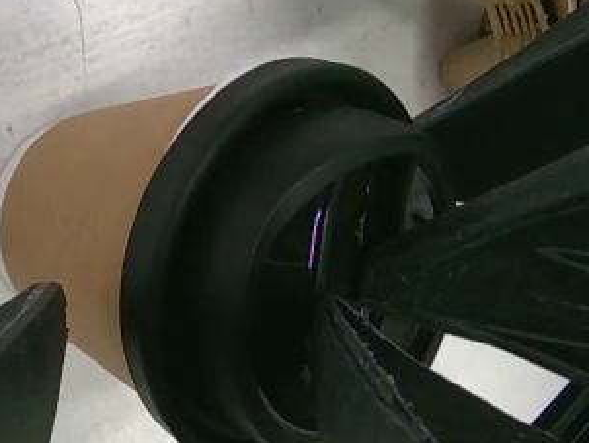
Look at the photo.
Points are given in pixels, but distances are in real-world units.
The estimated distance from the spot at 400,430 to the spot at 578,172 is 7cm.
The camera is separated from the spot at 574,313 by 15cm.
In this image, the depth of the spot at 332,299 is roughly 14cm.
Of the spot at 578,172 and the spot at 387,301, the one nearer the lens is the spot at 578,172.
The depth of the spot at 400,430 is 8cm.
